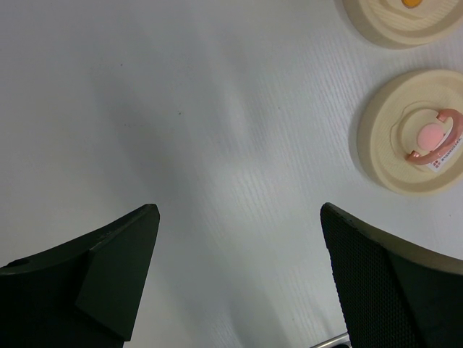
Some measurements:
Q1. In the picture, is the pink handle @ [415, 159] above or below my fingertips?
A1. Above.

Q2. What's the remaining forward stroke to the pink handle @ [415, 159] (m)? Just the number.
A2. 0.09

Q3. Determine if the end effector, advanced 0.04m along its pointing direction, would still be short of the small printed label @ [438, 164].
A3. Yep.

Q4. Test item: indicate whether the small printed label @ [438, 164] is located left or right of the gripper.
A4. right

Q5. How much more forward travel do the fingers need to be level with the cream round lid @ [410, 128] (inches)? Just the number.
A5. 4

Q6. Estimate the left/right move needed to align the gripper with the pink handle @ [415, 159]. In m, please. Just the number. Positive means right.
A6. +0.16

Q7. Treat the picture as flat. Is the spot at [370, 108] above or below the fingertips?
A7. Above.

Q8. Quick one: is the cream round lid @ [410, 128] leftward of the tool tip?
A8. Nope.

